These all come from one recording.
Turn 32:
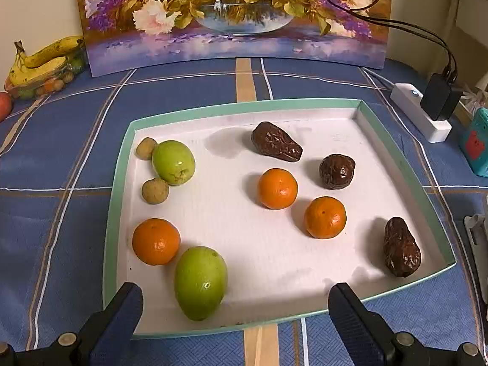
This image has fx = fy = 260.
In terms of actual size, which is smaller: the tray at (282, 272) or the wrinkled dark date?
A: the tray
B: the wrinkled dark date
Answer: B
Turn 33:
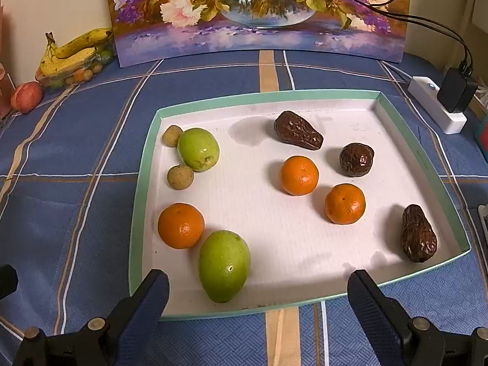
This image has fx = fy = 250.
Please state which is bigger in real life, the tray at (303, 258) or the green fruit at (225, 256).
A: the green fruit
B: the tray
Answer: B
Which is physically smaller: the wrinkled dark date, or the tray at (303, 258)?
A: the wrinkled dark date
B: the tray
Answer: A
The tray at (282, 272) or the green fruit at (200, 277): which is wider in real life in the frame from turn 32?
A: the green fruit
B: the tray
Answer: B
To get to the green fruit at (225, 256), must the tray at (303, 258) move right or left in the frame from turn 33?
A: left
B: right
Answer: A
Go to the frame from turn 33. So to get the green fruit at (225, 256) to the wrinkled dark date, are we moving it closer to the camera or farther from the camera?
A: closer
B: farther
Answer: B
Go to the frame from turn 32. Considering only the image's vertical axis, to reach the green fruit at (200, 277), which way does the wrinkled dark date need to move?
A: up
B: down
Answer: B
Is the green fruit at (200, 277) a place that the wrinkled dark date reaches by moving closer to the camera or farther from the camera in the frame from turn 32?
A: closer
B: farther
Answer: A
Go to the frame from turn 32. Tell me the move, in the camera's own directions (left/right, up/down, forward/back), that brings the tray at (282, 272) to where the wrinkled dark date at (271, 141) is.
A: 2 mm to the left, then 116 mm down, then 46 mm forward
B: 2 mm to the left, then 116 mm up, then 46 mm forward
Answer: B
